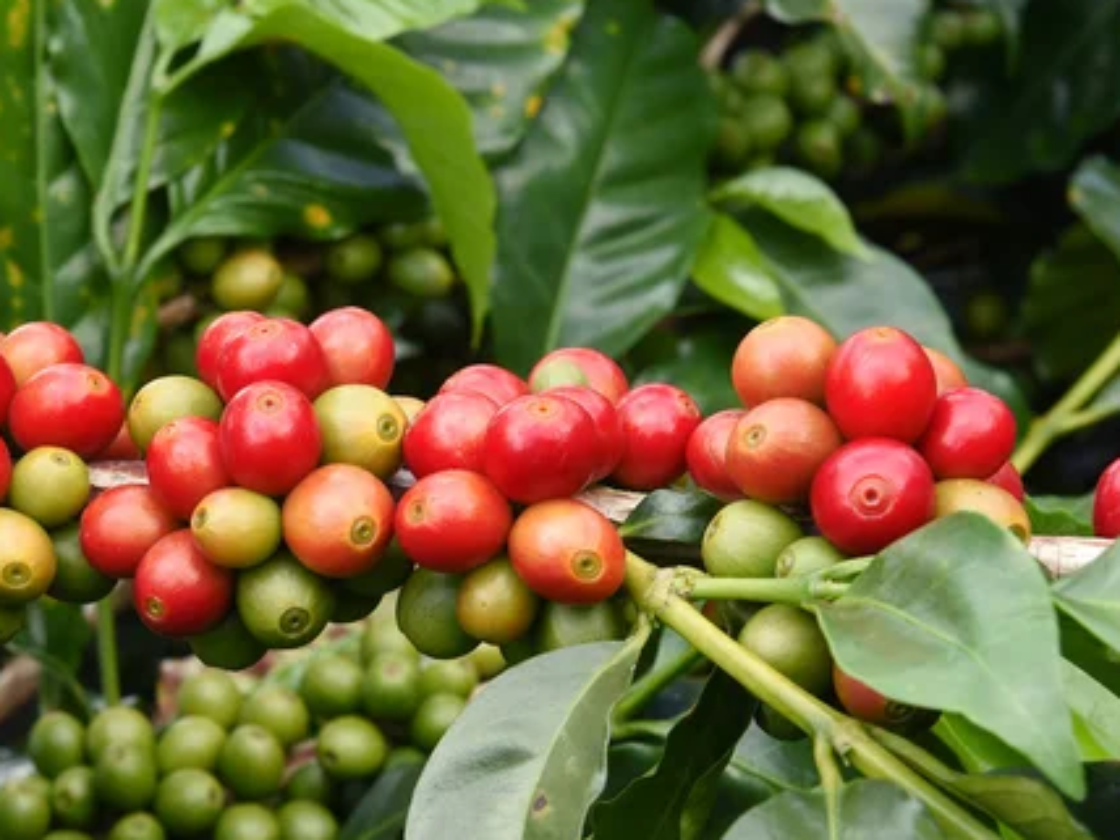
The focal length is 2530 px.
From the red coffee cherry at (872, 495) to the green leaf at (605, 187) it is 200 mm.
From the spot at pixel (898, 6) to the spot at pixel (1079, 82) it is 87 mm.
From the spot at pixel (469, 223) to the spot at pixel (556, 700) it is 150 mm.
